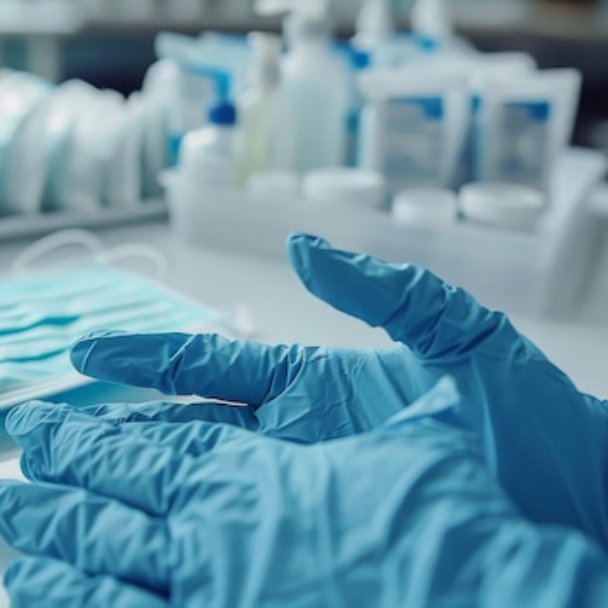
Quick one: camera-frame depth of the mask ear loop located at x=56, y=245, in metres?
I'd estimate 0.598 m.
